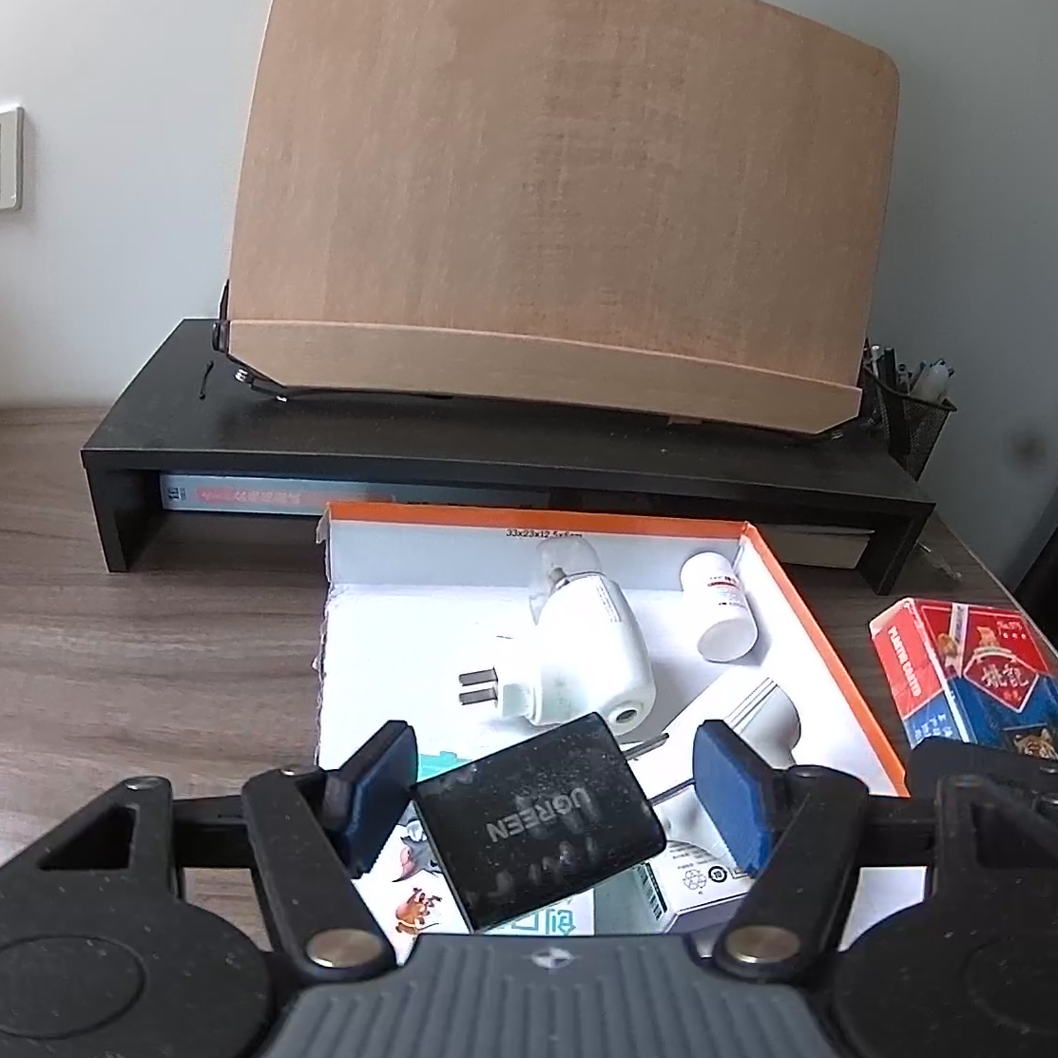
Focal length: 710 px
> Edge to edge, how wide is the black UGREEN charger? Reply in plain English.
The width across the black UGREEN charger works out to 3.8 centimeters.
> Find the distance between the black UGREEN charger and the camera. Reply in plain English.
In this image, the depth of the black UGREEN charger is roughly 12.1 centimeters.
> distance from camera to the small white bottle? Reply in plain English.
The estimated depth of the small white bottle from the camera is 35.1 centimeters.
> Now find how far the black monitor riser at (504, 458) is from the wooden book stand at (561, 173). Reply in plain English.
Taking depth into account, the wooden book stand and the black monitor riser are 16.4 centimeters apart.
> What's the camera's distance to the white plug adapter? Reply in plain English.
The range from the camera to the white plug adapter is 28.5 centimeters.
